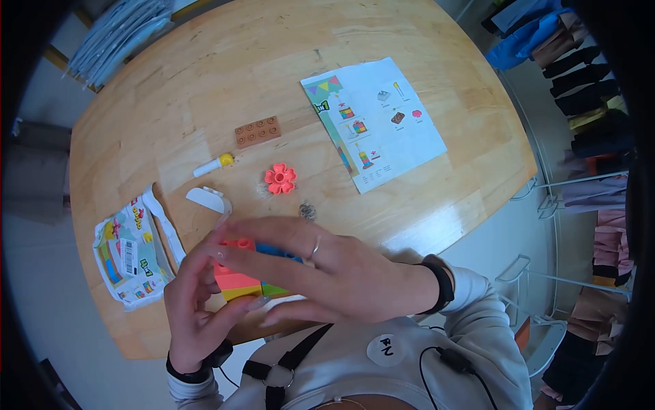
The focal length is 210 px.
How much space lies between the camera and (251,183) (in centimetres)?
27.8

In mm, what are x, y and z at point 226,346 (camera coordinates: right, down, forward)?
(-127, 175, 213)

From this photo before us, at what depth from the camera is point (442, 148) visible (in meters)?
0.304

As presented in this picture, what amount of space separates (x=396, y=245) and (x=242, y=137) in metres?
0.270

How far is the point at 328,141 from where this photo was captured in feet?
0.947

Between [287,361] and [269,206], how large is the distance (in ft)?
0.644

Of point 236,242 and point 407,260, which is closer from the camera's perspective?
point 236,242

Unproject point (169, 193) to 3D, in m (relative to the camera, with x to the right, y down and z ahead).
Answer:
(-0.243, -0.029, 0.265)

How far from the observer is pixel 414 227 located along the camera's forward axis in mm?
294

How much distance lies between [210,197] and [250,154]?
86mm

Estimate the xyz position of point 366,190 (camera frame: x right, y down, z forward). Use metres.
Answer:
(0.062, -0.031, 0.290)

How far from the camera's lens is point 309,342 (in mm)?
209

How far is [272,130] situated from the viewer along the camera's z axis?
27.1 centimetres

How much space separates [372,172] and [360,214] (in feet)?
0.207

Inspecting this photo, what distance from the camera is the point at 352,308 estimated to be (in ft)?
0.446

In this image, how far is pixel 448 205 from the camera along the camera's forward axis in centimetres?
30.2

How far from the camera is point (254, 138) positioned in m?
0.270

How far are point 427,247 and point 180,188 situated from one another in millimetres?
394

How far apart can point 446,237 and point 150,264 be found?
0.478 metres
